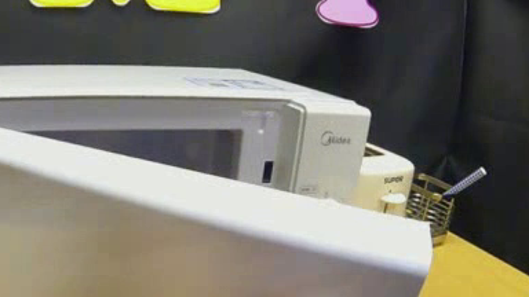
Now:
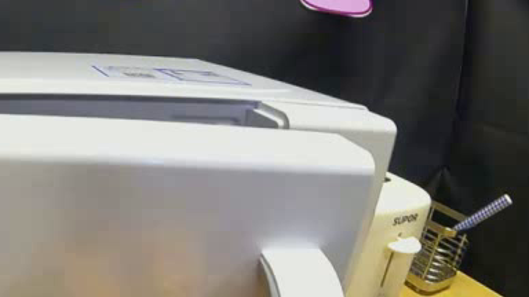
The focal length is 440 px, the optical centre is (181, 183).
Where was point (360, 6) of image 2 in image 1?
[368, 18]
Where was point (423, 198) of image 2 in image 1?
[407, 165]
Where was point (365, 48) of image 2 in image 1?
[376, 53]
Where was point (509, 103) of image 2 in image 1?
[502, 96]
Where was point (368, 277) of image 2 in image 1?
hidden
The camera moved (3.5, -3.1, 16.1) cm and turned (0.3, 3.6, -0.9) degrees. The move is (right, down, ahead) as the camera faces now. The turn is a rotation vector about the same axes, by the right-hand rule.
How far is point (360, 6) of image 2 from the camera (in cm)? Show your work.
Match in image 1: (368, 18)
Lens distortion: too large to triangulate
Depth by eye ≈ 69.8 cm
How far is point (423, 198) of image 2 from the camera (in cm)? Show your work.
Match in image 1: (407, 165)
Lens distortion: too large to triangulate
Depth by eye ≈ 33.8 cm
